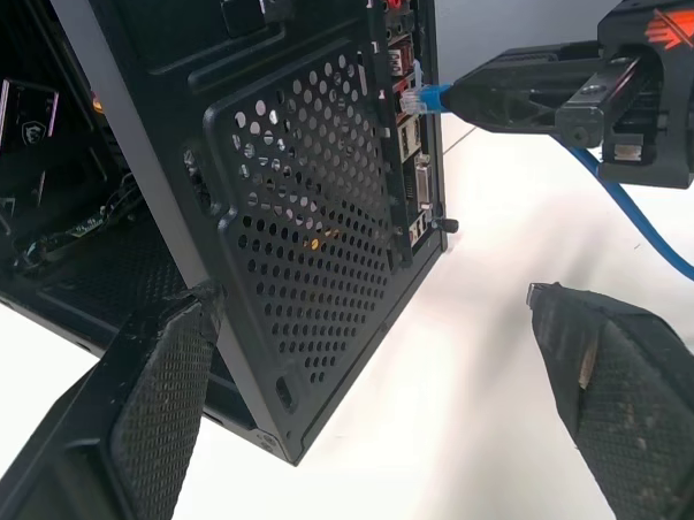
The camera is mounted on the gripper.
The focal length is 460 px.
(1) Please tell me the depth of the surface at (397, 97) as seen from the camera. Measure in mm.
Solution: It's 236 millimetres away.
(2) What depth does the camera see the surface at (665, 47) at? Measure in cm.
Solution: Approximately 13.4 centimetres.
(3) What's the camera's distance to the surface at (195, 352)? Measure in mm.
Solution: Roughly 84 millimetres.
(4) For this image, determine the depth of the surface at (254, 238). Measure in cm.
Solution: I'd say 16.7 centimetres.
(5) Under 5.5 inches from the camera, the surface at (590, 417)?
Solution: yes
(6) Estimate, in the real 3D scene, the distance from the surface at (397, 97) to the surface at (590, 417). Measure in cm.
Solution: I'd say 19.4 centimetres.
